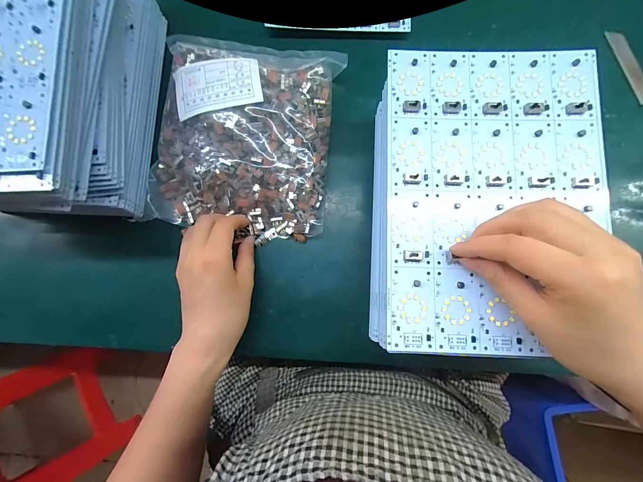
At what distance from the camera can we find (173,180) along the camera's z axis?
297mm

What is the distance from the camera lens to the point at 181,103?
0.924 ft

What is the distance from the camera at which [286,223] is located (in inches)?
11.87

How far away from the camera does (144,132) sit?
0.309 metres

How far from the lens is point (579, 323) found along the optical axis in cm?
15.5

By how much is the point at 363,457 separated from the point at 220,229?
0.197 metres

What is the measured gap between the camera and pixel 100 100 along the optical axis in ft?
0.826

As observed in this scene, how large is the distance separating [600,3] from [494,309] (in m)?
0.398

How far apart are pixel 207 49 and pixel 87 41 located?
0.104 meters

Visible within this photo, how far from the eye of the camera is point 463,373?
377 mm

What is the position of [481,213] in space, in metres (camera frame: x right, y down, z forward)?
(0.123, -0.021, 0.218)

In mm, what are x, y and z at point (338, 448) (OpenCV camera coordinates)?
(9, 116, 159)

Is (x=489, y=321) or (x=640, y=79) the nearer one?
(x=489, y=321)

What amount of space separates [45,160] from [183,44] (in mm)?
193

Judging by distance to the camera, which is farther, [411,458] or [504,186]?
[504,186]

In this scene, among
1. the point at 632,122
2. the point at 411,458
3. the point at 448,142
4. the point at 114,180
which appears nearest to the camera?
the point at 411,458

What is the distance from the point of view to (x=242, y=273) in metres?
0.267

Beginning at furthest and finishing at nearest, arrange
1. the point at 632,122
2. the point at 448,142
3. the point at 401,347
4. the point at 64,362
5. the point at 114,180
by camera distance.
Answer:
the point at 64,362 → the point at 632,122 → the point at 114,180 → the point at 448,142 → the point at 401,347

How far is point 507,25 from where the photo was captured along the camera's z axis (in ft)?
1.085

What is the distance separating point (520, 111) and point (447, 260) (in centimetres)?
13.6

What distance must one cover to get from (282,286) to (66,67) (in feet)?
0.826

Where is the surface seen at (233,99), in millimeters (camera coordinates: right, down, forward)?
(-85, -137, 276)

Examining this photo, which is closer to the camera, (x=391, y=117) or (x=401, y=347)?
(x=401, y=347)
